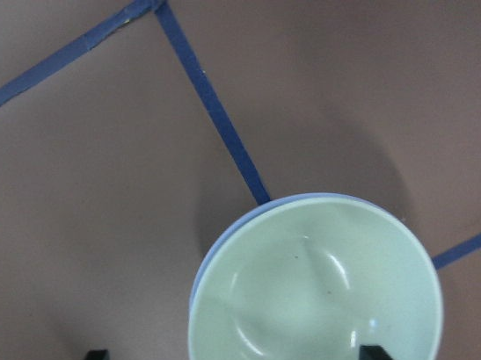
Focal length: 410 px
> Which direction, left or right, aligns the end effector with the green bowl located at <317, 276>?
right
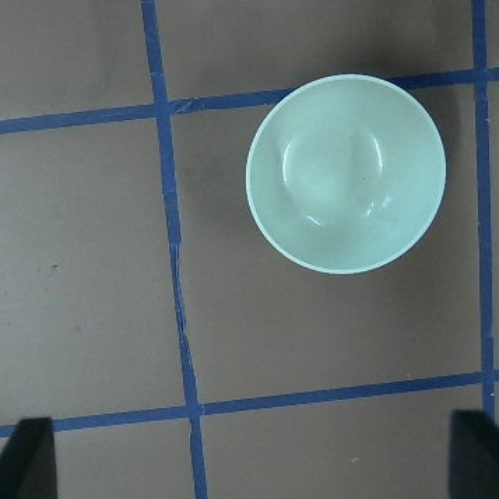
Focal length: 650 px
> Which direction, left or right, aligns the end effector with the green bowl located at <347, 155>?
right
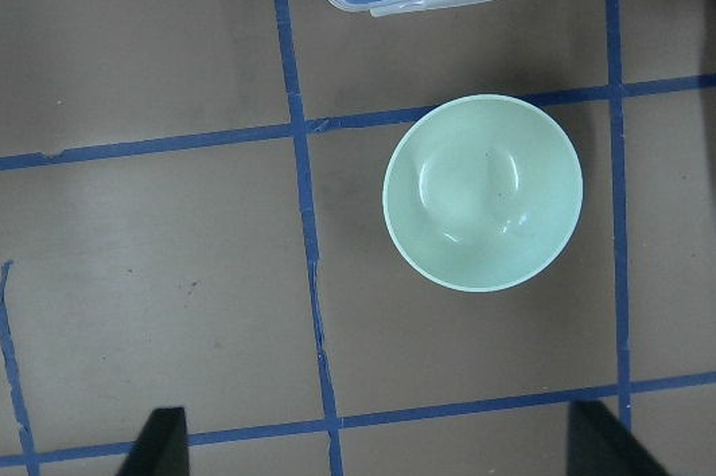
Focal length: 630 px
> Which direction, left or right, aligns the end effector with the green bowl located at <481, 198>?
right
